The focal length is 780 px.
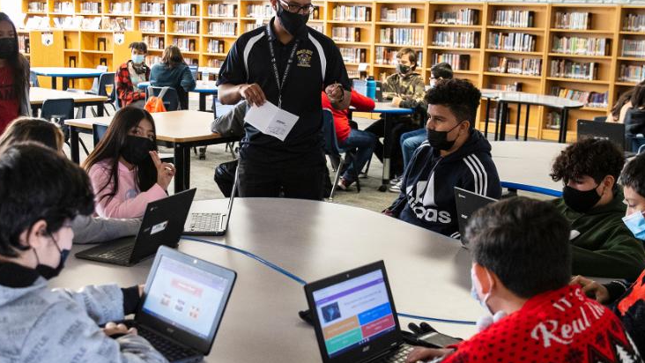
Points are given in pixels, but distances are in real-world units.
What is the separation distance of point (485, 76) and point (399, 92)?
342 cm

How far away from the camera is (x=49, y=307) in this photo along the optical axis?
1325mm

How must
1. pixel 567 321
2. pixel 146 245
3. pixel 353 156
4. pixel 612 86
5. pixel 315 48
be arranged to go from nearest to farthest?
pixel 567 321 < pixel 146 245 < pixel 315 48 < pixel 353 156 < pixel 612 86

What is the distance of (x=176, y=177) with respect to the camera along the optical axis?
5.41 meters

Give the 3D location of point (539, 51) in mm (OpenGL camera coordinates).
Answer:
(2863, 1712, -10177)

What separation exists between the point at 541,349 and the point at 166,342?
33.3 inches

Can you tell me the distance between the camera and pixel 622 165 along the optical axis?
262cm

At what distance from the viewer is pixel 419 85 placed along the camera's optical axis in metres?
7.68

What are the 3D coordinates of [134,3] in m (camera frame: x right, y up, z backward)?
(-3.36, 3.19, -14.20)

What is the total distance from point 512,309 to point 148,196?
180cm

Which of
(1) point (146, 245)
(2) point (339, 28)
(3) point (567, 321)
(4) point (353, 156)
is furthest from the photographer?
(2) point (339, 28)

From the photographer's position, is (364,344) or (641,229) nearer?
(364,344)

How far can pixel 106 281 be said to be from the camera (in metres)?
2.16

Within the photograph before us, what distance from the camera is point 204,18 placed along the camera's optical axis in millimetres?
13335

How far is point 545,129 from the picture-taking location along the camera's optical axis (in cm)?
1037

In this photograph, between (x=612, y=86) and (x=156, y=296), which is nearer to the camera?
(x=156, y=296)

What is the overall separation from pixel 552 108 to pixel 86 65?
335 inches

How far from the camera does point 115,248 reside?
243cm

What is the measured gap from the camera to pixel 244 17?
1272 cm

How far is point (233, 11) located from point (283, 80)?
393 inches

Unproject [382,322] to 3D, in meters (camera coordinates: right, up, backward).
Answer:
(0.13, -0.31, -1.72)

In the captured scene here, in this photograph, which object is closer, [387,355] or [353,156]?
[387,355]

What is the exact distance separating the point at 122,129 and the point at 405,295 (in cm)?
135
